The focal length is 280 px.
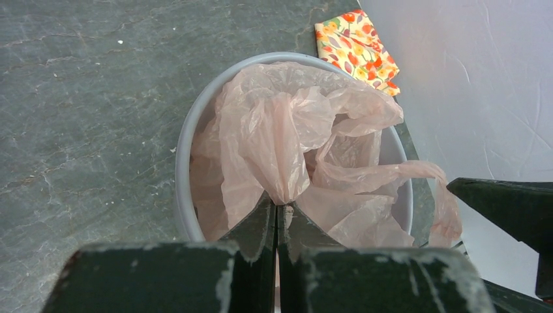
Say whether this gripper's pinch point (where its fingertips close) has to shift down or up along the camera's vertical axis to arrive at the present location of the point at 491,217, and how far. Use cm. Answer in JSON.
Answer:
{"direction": "down", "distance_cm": 2.7}

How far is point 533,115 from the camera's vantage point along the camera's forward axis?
0.56 m

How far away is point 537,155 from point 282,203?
696mm

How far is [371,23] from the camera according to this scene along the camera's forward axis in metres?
0.76

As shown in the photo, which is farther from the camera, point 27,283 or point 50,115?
point 50,115

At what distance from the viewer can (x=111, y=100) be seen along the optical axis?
1.443 ft

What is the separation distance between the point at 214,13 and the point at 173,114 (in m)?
0.24

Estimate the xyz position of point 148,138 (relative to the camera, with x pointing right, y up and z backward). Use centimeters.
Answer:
(-21.4, 3.0, -45.1)

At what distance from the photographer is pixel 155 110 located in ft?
1.53

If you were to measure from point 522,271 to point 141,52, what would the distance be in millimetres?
925

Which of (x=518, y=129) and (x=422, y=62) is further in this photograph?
(x=422, y=62)

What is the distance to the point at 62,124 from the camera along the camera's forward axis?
40.2 centimetres

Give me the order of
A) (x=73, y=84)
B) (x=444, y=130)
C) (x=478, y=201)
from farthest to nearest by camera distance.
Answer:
(x=444, y=130) > (x=73, y=84) > (x=478, y=201)

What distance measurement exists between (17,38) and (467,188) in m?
0.59

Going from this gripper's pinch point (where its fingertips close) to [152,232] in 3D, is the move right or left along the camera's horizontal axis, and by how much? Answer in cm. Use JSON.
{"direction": "left", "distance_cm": 19.1}

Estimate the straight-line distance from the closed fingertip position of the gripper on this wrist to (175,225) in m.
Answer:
0.34

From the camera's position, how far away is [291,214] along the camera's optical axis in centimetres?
10.3

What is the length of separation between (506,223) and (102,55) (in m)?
0.56

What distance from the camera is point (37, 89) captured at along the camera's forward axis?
0.40m

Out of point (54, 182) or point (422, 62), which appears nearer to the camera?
point (54, 182)

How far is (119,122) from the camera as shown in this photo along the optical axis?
0.44m

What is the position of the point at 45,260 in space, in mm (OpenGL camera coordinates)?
(-302, -133, -358)

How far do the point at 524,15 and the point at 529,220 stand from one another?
0.56m

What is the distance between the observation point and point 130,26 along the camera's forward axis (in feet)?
1.58

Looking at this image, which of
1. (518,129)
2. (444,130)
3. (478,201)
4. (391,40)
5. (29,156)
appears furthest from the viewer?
(391,40)

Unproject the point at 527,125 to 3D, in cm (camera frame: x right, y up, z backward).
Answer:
(50.9, 6.6, -57.6)

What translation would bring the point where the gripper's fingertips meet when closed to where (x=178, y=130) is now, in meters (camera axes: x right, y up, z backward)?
(-0.172, 0.064, -0.328)
